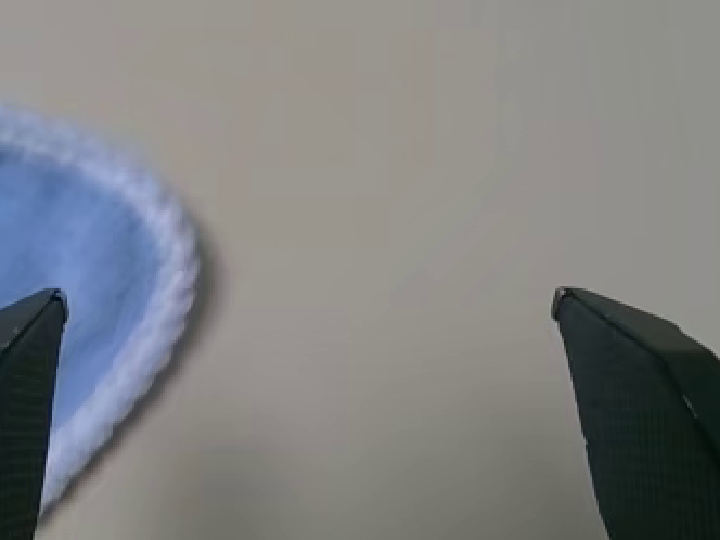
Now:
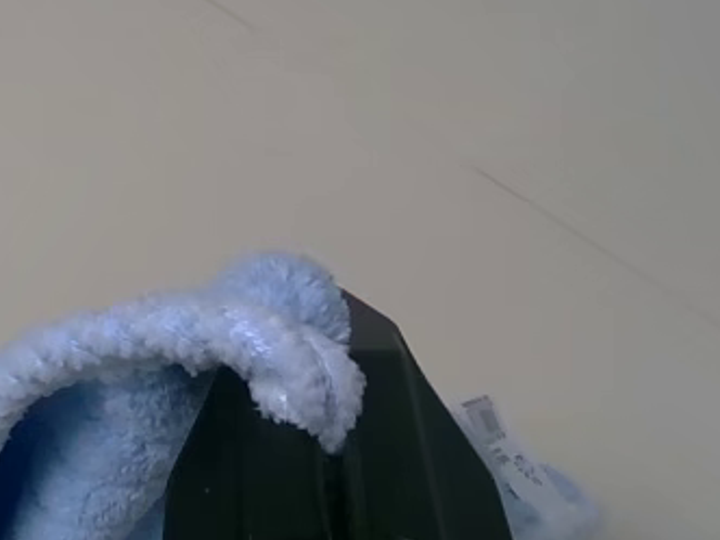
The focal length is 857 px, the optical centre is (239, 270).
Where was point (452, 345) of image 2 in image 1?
out of view
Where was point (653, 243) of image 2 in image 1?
out of view
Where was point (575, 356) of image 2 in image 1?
out of view
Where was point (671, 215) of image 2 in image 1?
out of view
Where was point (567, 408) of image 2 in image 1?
out of view
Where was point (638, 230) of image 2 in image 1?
out of view
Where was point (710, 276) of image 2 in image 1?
out of view
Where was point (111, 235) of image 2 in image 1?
out of view
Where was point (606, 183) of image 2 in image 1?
out of view
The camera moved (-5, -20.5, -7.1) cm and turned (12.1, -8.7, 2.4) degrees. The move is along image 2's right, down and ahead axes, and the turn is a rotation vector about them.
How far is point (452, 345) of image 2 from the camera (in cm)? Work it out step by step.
Match in image 1: out of view, so can't triangulate
Depth by eye ≈ 37.8 cm
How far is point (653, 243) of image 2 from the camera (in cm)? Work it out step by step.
Match in image 1: out of view, so can't triangulate
Depth by eye ≈ 41.5 cm
